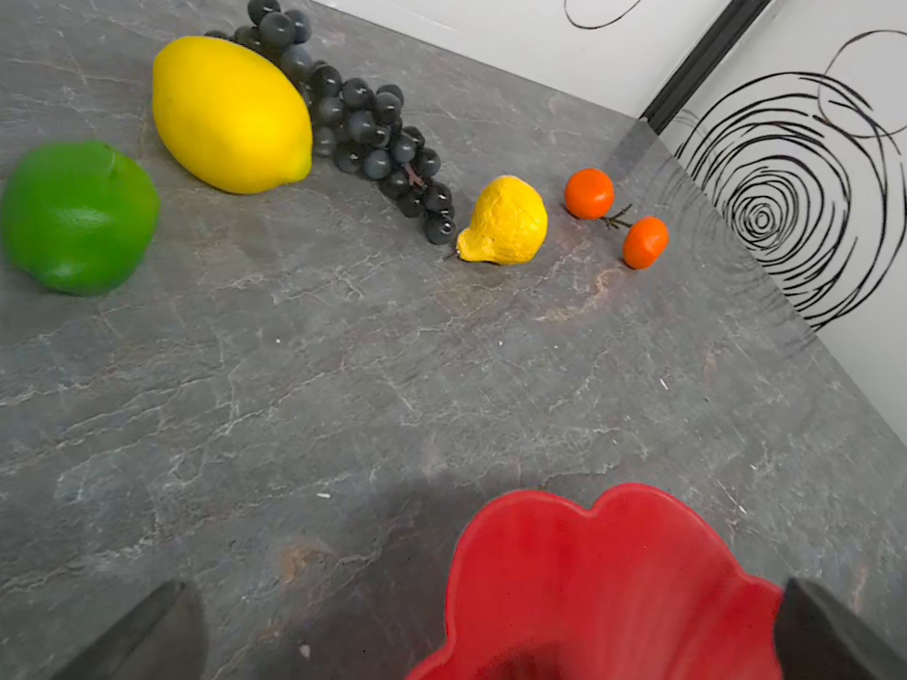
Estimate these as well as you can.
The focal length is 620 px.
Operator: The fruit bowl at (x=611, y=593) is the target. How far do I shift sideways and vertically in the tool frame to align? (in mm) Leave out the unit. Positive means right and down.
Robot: [54, 155]
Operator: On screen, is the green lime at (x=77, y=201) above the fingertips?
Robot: yes
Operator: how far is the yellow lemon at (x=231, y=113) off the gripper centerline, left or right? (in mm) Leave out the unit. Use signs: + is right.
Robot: -123
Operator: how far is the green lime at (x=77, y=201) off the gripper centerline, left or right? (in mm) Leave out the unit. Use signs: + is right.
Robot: -148
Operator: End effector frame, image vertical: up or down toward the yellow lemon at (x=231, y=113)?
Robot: up
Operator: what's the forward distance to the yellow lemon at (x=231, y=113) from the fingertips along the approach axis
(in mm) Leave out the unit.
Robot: 237
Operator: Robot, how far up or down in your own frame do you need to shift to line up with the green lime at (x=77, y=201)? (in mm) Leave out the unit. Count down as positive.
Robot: -4
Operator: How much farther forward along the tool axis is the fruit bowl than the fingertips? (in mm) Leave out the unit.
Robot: 116
